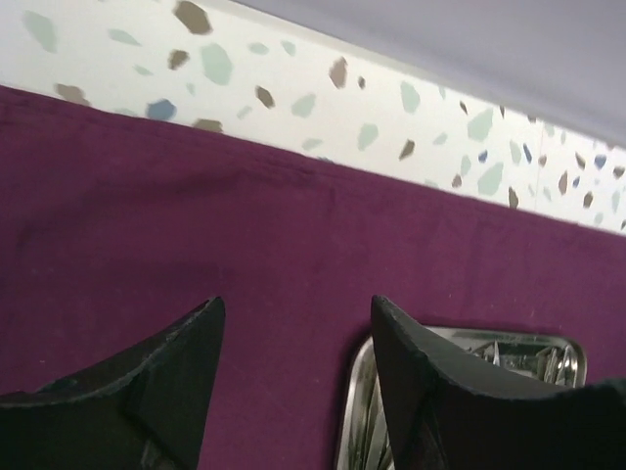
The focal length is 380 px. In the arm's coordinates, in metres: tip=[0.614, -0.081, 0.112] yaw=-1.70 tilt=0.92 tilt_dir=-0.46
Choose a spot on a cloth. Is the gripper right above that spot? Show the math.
Cloth: pixel (135, 219)
Where the gripper would land: (245, 280)
Error right in the image ≈ -0.060 m
Error up in the image ≈ 0.035 m
Image right, in the arm's axes = (cos(yaw), sin(yaw)) = (cos(-1.70), sin(-1.70)) = (-0.129, -0.992)
Image up, in the arm's axes = (-sin(yaw), cos(yaw)) = (0.992, -0.129)
Move = error right * image right + error up * image up = -0.060 * (-0.129, -0.992) + 0.035 * (0.992, -0.129) = (0.042, 0.055) m
Target = tip + move = (0.614, -0.081) + (0.042, 0.055) = (0.656, -0.026) m
Length of the move = sqrt(0.042^2 + 0.055^2) = 0.069 m
Lined up (within 0.02 m)? 0.069 >= 0.02, so no
